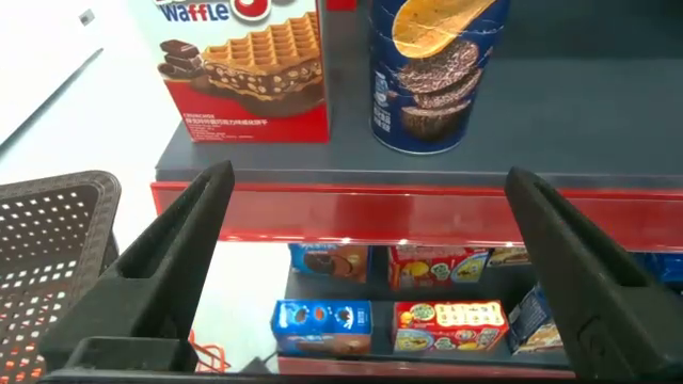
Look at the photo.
Input: length the red box at pixel (438, 325) please
Give it in cm. Digits only.
Output: 15.4
Input: Kindly provide the distance between the red box at pixel (438, 325) and the blue can at pixel (434, 35). Give it in cm. Digits only.
Output: 40.0
